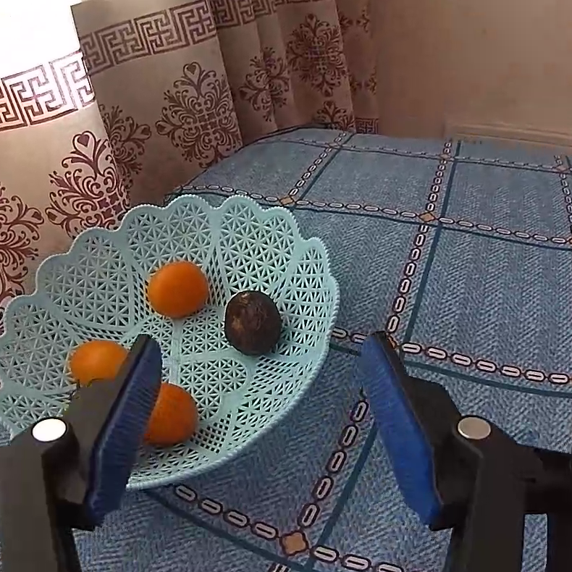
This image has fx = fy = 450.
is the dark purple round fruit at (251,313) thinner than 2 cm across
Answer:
Nope.
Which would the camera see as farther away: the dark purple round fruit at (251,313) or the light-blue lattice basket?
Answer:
Farther: the light-blue lattice basket
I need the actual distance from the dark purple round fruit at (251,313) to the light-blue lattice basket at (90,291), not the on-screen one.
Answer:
Best guess: 13.3 cm.
